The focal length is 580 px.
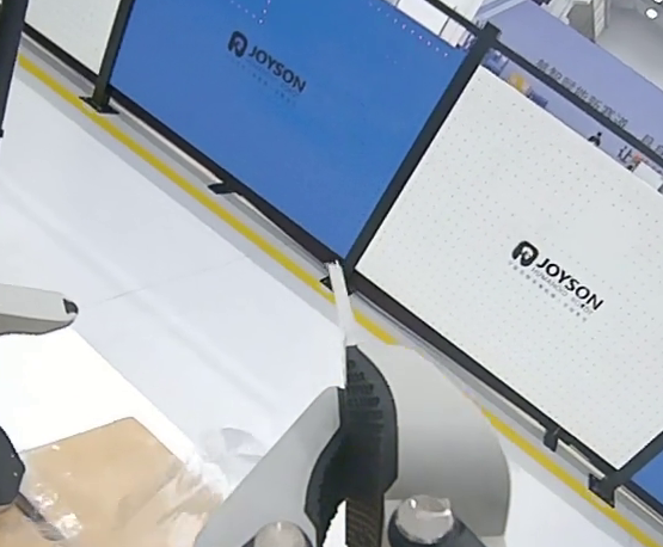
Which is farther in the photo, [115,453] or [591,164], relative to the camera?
[591,164]

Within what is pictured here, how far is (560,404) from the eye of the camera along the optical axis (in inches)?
90.32

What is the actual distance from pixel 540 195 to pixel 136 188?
5.019ft

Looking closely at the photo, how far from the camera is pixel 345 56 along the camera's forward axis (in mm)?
2235

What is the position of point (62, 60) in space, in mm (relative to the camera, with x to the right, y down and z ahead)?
(-1211, -927, 2750)

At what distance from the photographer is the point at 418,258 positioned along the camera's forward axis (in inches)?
95.39

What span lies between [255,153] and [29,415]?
6.560 ft

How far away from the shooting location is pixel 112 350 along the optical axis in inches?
60.27

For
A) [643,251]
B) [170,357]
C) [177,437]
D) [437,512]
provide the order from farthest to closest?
[643,251]
[170,357]
[177,437]
[437,512]

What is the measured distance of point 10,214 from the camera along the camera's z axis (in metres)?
1.787

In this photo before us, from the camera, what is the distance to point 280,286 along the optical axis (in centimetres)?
223.0

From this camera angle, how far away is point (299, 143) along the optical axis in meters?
2.393

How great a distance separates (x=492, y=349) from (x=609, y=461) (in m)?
0.674

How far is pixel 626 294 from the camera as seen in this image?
212.6 centimetres

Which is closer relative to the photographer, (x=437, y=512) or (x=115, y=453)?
(x=437, y=512)

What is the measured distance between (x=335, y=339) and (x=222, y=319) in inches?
17.60

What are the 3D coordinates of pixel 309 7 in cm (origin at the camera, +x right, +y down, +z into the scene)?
(-9.1, -95.1, 224.4)

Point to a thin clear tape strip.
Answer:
(338, 315)
